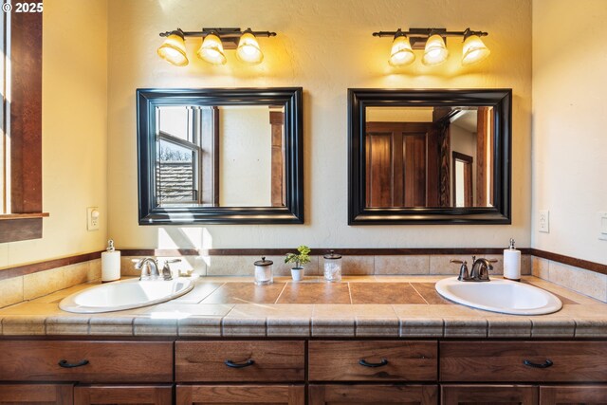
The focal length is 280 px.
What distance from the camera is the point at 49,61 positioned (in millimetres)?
1243

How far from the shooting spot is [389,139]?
1522mm

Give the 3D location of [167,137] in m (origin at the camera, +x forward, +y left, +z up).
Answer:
(1.54, 0.75, 0.36)

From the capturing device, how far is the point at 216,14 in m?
1.55

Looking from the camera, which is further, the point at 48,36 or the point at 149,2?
the point at 149,2

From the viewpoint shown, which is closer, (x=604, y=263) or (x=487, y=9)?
(x=604, y=263)

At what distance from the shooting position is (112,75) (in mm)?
1550

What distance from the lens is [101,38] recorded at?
4.95ft

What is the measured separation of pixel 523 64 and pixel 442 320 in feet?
4.81

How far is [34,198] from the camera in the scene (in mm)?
1184

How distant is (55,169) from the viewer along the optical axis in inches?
50.1

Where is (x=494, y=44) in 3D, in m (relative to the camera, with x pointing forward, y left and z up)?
(1.54, -1.04, 0.86)

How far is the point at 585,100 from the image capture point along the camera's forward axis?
1.21 metres

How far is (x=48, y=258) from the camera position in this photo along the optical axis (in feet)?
4.10

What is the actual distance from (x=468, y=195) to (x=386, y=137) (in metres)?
0.54

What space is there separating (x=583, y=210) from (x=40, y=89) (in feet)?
7.86

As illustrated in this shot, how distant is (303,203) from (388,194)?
1.51 feet

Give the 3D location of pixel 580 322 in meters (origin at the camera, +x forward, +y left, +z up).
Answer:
(0.96, -0.95, -0.41)

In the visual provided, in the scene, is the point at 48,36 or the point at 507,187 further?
the point at 507,187

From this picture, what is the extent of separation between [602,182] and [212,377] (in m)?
1.70

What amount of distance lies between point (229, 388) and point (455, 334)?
802 millimetres
